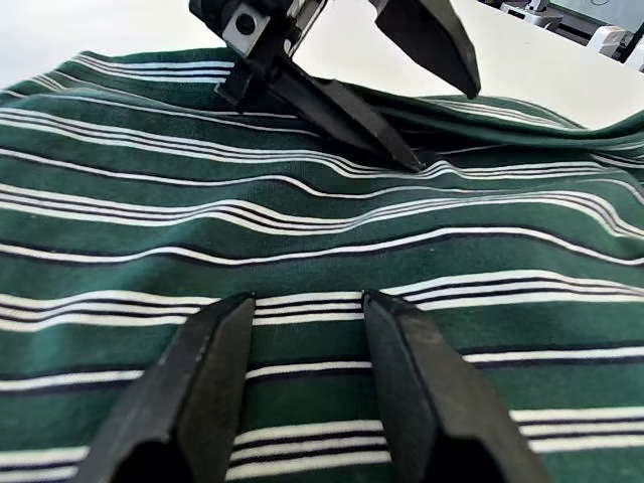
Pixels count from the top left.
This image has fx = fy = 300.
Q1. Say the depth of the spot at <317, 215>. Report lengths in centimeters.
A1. 12.3

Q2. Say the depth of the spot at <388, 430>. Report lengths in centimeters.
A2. 7.2

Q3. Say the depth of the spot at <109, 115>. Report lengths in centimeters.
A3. 14.3

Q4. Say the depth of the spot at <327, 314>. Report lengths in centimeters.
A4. 9.8

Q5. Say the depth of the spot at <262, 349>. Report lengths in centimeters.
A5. 9.2

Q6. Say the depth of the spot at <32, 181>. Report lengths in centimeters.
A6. 11.8

